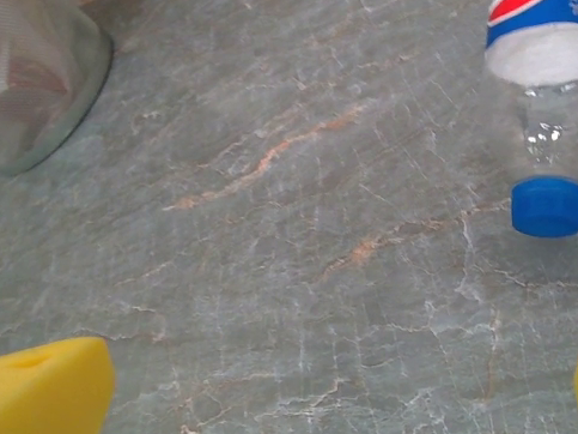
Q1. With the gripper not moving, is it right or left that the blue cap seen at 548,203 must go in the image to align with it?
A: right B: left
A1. B

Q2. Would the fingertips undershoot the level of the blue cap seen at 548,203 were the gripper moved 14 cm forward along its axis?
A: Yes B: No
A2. B

